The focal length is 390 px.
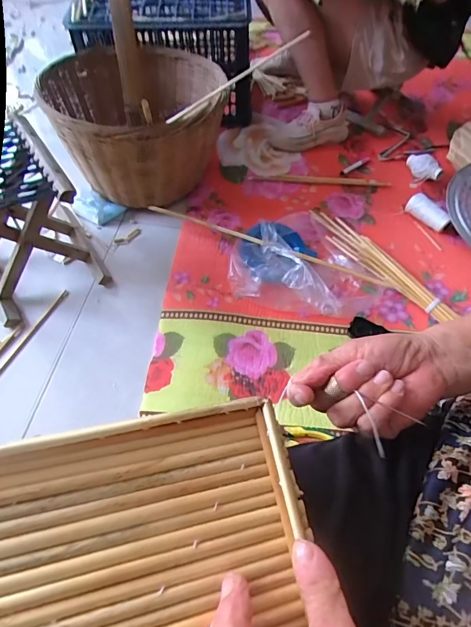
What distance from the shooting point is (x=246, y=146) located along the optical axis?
1.078 metres

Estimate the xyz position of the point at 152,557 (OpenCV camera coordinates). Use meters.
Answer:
(-0.042, 0.124, 0.196)

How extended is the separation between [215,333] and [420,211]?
0.582 meters

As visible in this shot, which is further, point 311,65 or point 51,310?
point 311,65

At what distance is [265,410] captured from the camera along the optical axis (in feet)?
0.754

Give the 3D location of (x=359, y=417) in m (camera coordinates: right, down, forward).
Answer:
(0.089, 0.074, 0.278)

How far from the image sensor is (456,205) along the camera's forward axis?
0.917m

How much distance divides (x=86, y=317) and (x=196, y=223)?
318 mm

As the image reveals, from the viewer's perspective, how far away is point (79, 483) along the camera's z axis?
20.5 cm

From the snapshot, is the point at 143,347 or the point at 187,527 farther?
the point at 143,347

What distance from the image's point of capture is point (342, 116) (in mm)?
1019

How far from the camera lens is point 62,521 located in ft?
0.645

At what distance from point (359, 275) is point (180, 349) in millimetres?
402

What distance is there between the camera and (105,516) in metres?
0.201

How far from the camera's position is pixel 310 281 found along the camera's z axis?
735 mm

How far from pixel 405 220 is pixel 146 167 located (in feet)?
2.044

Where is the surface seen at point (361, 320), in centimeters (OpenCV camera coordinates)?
(24.8, 1.4, 76.3)

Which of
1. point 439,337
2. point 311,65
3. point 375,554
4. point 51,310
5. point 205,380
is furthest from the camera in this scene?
point 311,65

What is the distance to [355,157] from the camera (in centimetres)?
105.4

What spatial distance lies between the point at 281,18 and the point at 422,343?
83.5 cm

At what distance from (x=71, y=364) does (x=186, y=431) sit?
59.7 centimetres

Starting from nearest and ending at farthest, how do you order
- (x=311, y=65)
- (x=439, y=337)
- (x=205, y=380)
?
(x=439, y=337)
(x=205, y=380)
(x=311, y=65)

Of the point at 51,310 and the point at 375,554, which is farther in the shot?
the point at 51,310
